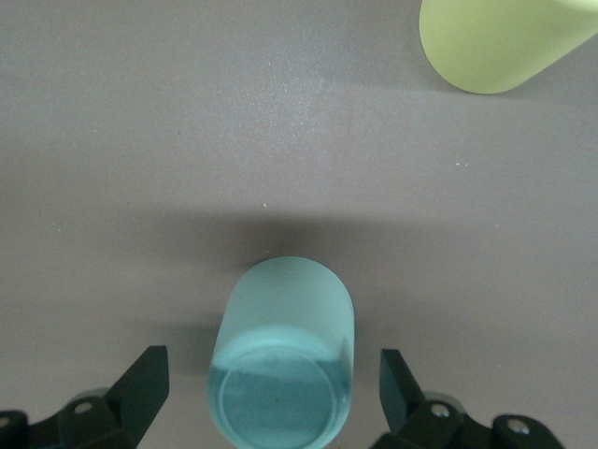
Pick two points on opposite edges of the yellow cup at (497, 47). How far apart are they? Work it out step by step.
True size ≈ 6.9 cm
Edges: (422, 47), (576, 47)
Size in pixels = 576 − 422 = 154 px
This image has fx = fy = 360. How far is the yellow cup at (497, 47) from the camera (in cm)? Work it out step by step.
Distance = focal length × true size / size in pixels = 360 × 6.9 / 154 = 16.1 cm
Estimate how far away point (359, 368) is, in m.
0.219
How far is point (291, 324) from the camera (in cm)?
13.8
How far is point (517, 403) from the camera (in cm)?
22.0
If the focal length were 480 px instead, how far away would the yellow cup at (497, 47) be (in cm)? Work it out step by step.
Distance = focal length × true size / size in pixels = 480 × 6.9 / 154 = 21.5 cm
